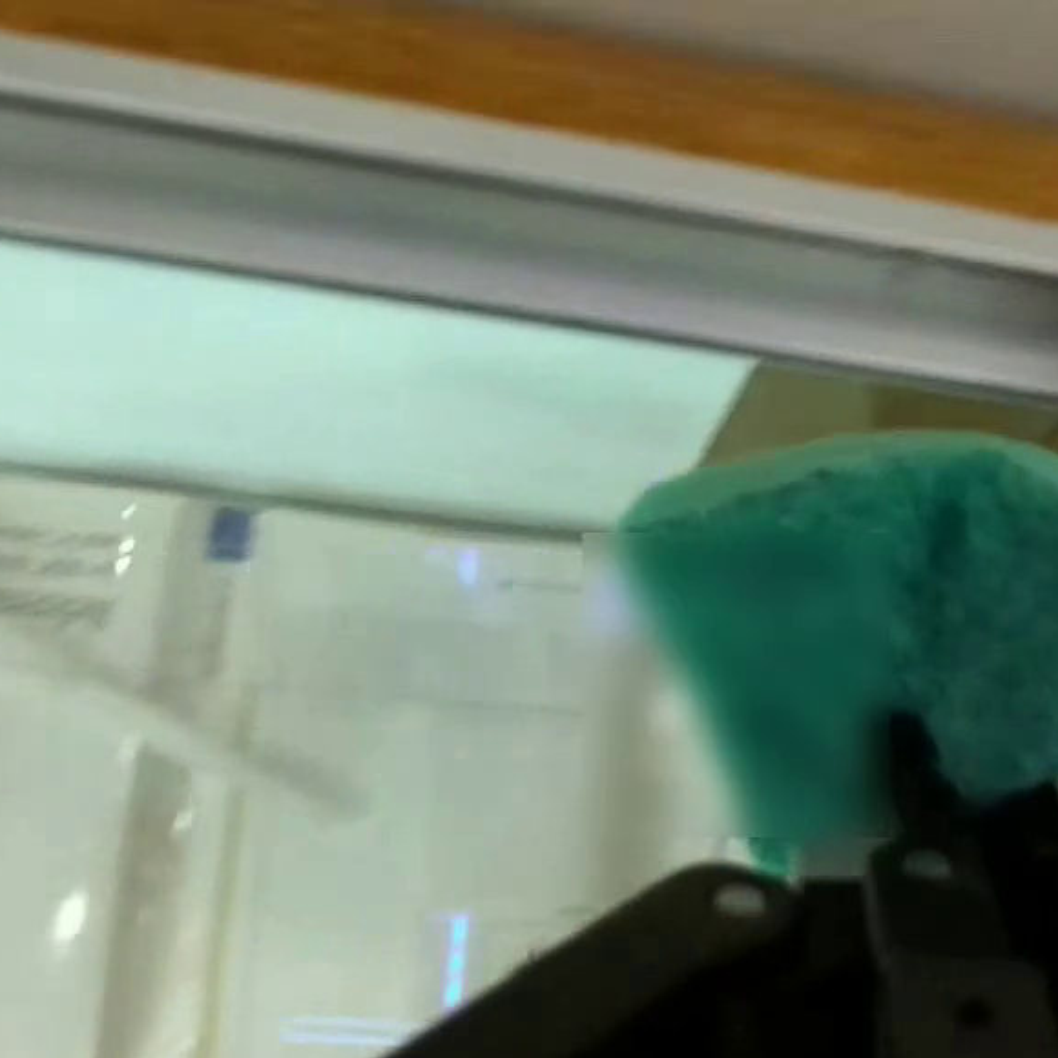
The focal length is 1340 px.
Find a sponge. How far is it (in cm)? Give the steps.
Location: (962, 602)
Edges: (908, 433), (997, 798)
Size in pixels = √((997 − 908)² + (798 − 433)²) = 376 px
True size ≈ 4.3 cm
Depth = focal length × true size / size in pixels = 1340 × 4.3 / 376 = 15.3 cm
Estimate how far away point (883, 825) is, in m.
0.150
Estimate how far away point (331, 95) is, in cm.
25.9
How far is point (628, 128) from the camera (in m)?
0.268
